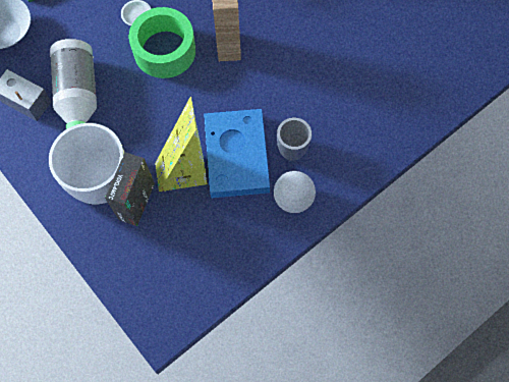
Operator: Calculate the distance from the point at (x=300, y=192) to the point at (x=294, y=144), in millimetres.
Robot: Approx. 119 mm.
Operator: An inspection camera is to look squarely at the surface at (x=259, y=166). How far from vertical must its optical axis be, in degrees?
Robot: Approx. 0°.
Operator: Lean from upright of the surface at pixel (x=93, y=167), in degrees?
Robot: Approx. 90°.
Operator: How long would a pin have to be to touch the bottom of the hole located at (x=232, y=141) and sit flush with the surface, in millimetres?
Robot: Approx. 7 mm.
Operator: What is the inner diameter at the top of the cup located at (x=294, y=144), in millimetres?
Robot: Approx. 45 mm.
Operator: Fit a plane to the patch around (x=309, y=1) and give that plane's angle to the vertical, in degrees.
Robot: Approx. 90°.
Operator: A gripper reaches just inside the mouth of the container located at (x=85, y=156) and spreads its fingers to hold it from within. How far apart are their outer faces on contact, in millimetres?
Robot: Approx. 100 mm.
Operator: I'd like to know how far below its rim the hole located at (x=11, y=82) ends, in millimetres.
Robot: Approx. 5 mm.
